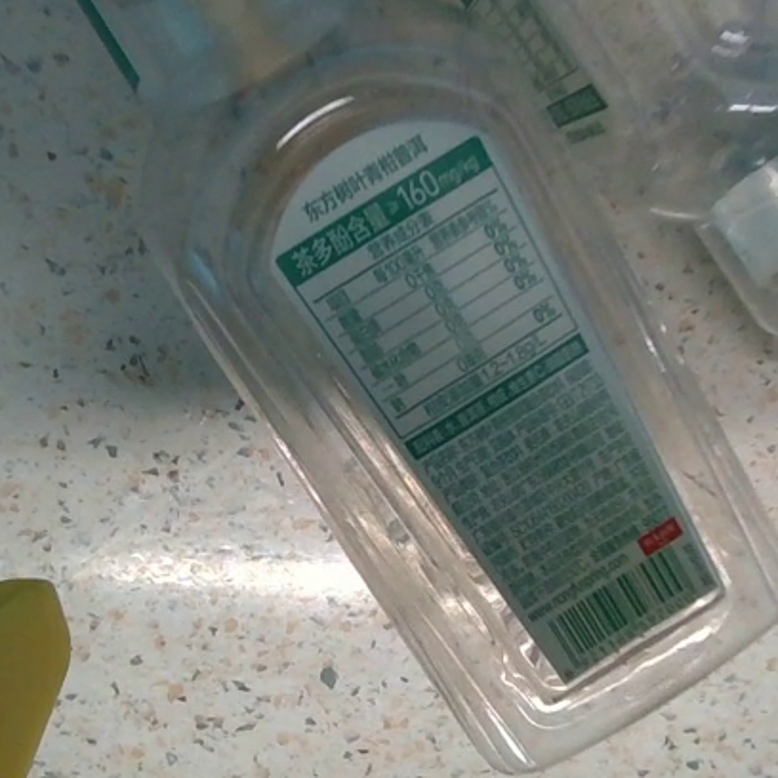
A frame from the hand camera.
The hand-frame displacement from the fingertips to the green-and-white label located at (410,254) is 0.1 inches left, 1.6 inches up and 0.8 inches forward.
